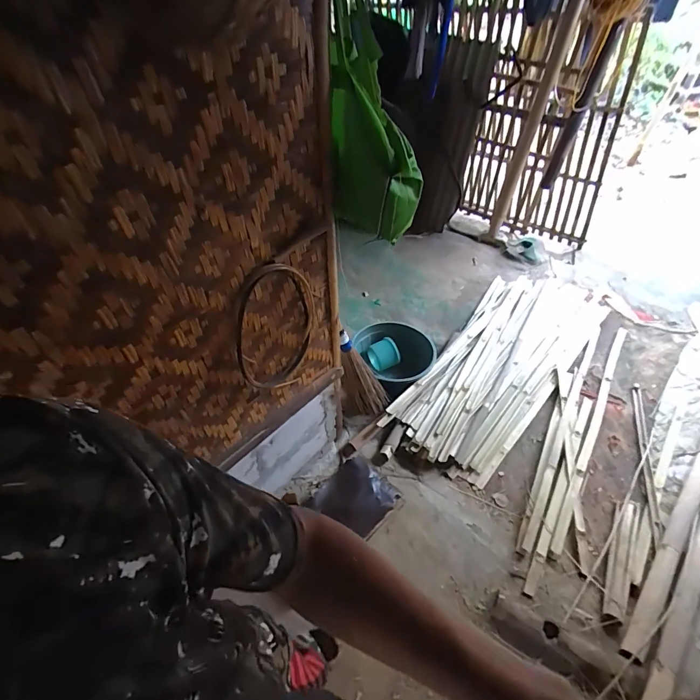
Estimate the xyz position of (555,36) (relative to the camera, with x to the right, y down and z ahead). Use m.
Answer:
(1.055, -1.610, 2.009)

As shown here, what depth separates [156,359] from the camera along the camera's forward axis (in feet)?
2.568

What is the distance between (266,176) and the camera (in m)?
0.782

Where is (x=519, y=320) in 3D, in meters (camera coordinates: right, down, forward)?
(0.953, -0.165, 2.196)

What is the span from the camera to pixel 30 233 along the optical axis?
1.754ft

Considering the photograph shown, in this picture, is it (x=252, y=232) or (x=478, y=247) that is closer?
(x=252, y=232)

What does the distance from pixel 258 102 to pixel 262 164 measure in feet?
0.335

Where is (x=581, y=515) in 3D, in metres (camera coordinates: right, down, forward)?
(0.901, 0.646, 1.523)

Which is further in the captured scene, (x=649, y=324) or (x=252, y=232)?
(x=649, y=324)

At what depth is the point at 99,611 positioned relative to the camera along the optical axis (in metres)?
0.178

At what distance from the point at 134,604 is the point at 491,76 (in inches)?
112.29

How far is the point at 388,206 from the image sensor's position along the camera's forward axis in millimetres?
907

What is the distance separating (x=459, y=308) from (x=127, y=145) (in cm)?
207.5

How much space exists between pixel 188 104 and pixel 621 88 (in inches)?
94.13

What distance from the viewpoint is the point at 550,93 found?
2169 mm

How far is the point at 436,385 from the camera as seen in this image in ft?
6.100

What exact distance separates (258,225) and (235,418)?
55.6cm

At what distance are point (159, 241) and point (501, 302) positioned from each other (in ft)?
6.699

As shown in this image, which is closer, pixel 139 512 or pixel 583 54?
pixel 139 512

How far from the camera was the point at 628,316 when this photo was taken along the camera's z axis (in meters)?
2.310

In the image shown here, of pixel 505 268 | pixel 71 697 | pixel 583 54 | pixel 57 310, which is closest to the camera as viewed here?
pixel 71 697

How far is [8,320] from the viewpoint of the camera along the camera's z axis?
551 millimetres

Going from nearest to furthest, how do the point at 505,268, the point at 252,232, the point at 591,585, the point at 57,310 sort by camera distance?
the point at 57,310
the point at 252,232
the point at 591,585
the point at 505,268
